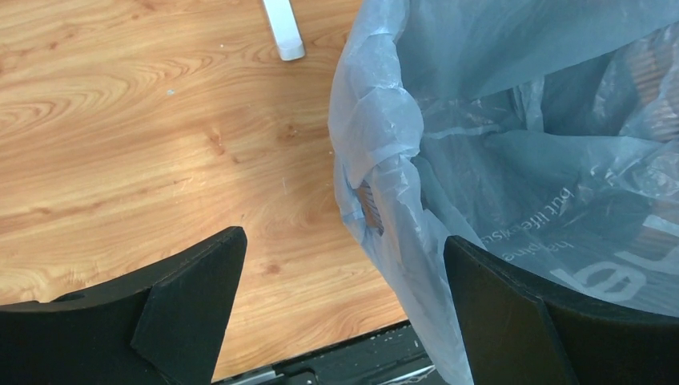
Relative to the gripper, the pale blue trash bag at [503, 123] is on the right.
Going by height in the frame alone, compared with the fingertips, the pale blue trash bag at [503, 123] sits higher.
